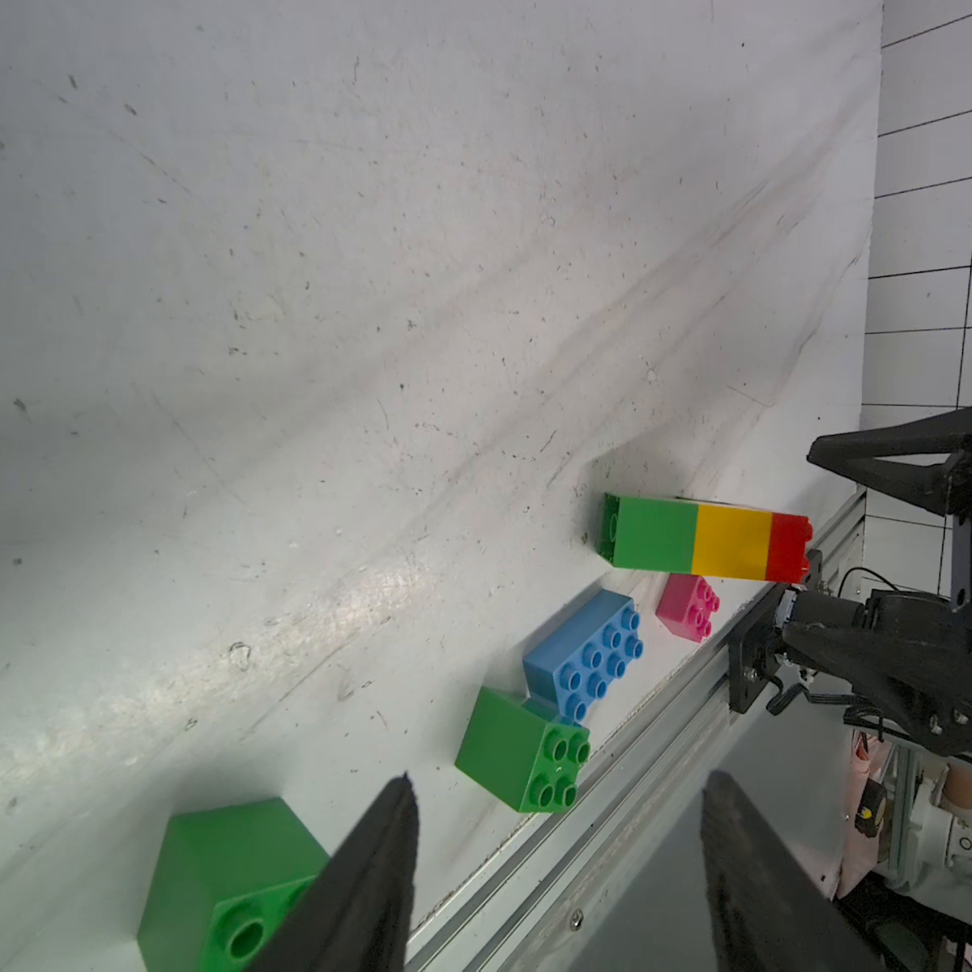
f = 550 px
side-to-side offset of the green base cube seen at (x=238, y=865) from fingertips
Report lengths in centimeters. A rough figure will do.
left 8
Is the gripper currently to the right of the blue brick seen at (x=578, y=659), so that it must move left? Write 1 for yes and 0 for no.
0
Quick one: depth of the blue brick seen at (x=578, y=659) in centimeters? A rough figure will do.
25
Distance the end effector must still advance to draw even with the green base cube seen at (x=238, y=865) in centimeters? A rough figure will do.
2
